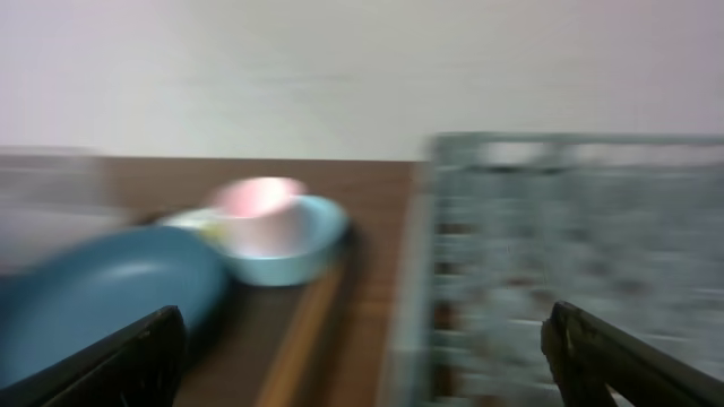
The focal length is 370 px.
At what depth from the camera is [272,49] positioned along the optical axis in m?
0.580

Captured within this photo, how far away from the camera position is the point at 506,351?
0.266m

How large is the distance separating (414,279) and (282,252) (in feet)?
0.537

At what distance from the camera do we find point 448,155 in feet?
1.468

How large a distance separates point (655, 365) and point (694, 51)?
1.961 feet

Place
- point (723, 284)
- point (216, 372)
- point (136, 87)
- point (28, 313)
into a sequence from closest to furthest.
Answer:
point (216, 372), point (723, 284), point (28, 313), point (136, 87)

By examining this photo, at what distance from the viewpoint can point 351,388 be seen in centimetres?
26.8

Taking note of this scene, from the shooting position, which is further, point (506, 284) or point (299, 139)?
point (299, 139)

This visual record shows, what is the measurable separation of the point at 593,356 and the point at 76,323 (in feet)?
1.339

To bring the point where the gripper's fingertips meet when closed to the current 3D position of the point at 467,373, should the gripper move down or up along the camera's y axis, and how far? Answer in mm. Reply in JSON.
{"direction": "down", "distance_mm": 86}

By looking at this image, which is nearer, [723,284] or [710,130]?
[723,284]

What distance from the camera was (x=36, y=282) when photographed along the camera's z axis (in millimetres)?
337

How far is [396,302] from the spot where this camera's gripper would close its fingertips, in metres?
0.256

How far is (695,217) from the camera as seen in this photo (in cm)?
37.6

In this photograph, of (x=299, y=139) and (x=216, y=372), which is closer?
(x=216, y=372)

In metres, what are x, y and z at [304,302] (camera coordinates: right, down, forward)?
(-0.050, 0.094, 0.343)

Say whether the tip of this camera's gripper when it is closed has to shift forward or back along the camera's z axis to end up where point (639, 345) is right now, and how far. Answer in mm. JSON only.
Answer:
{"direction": "back", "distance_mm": 26}

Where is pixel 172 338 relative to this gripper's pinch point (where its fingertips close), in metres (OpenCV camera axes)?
(-0.046, -0.001, -0.005)

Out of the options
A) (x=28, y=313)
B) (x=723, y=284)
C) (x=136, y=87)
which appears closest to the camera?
(x=723, y=284)

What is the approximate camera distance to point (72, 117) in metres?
0.720

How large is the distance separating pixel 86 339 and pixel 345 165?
41.6 cm

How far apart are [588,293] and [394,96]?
384mm

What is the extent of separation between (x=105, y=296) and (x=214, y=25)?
436 millimetres

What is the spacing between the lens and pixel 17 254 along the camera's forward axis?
0.403 meters

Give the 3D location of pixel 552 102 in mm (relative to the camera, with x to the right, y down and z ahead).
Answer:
(282, -145, 531)

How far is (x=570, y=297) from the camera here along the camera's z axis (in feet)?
1.033

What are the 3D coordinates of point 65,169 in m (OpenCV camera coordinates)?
(-0.402, -0.045, 0.498)
